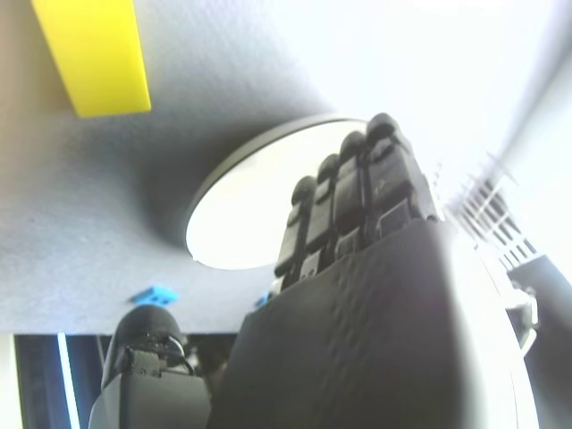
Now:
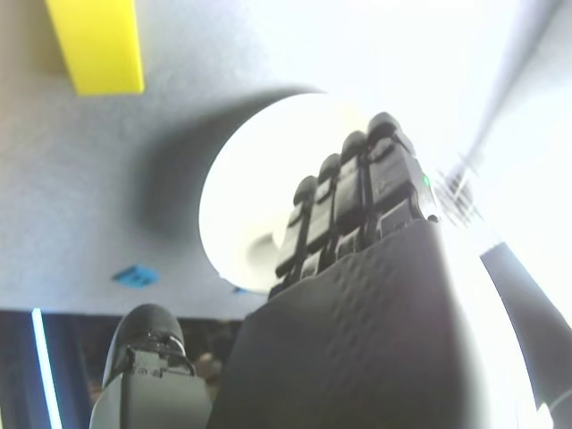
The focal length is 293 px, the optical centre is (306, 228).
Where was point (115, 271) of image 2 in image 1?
[132, 293]
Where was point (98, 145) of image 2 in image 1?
[107, 168]
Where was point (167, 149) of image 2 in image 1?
[180, 169]
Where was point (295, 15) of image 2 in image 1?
[314, 18]
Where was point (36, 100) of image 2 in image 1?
[37, 124]
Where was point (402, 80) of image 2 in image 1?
[430, 83]
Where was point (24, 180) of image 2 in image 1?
[32, 207]
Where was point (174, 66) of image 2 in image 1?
[184, 81]
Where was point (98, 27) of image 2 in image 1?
[95, 41]
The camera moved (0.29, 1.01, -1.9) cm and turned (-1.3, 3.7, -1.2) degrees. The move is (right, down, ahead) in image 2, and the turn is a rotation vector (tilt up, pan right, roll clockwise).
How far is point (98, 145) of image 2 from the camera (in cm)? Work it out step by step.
In image 1: (107, 168)
Lens distortion: small
Without the rotation = (107, 168) rotated by (1.3, -3.7, 1.2) degrees = (78, 153)
Parallax in x = 78 - 98 = -20 px
Pixels from centre = 78 - 306 = -228 px
Depth = (focal length * move right - pixels from centre * move ahead) / parallax = (293 * 0.29 - (-228) * (-1.9)) / (-20) = (84.97 - 433.2) / (-20) = -348.23 / (-20) = 17.4 cm
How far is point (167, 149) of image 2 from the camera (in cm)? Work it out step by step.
In image 1: (180, 169)
Lens distortion: small
Without the rotation = (180, 169) rotated by (1.3, -3.7, 1.2) degrees = (158, 157)
Parallax in x = 158 - 167 = -9 px, too small to triangulate
Estimated depth ~ 20.4 cm
